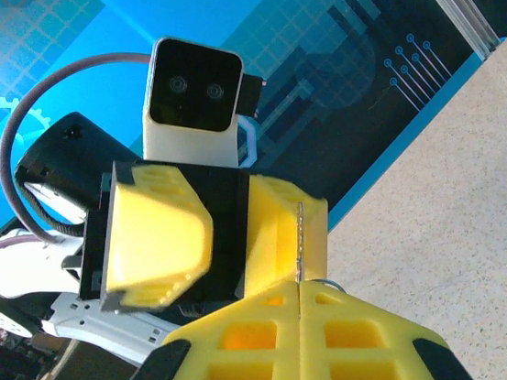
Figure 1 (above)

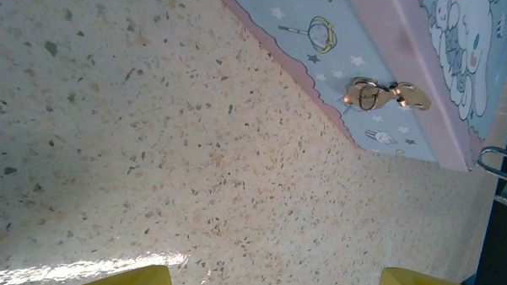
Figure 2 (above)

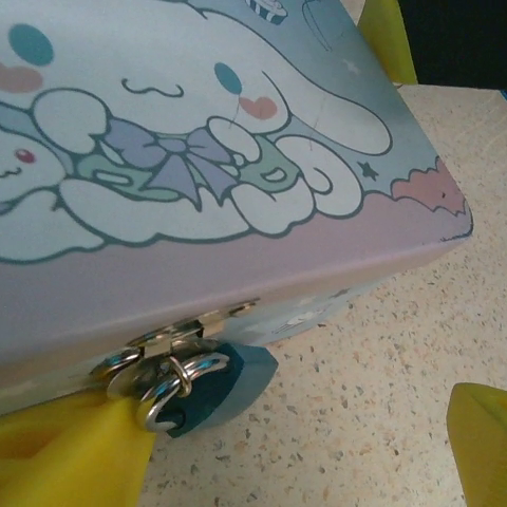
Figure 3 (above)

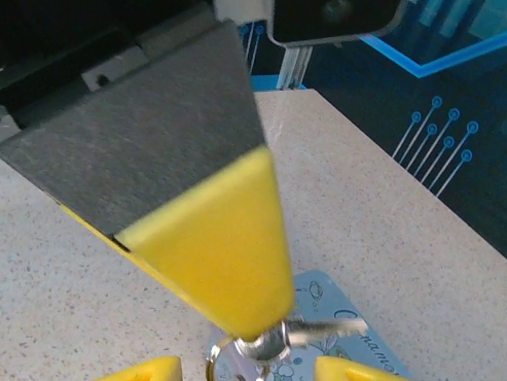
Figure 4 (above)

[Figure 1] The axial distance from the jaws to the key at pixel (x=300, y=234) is 2.6 cm.
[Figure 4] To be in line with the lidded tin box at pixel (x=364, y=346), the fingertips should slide 10.3 cm right.
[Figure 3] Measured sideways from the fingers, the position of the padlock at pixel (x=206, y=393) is 2.0 cm left.
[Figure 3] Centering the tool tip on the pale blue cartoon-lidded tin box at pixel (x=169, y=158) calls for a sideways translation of 2.0 cm left.
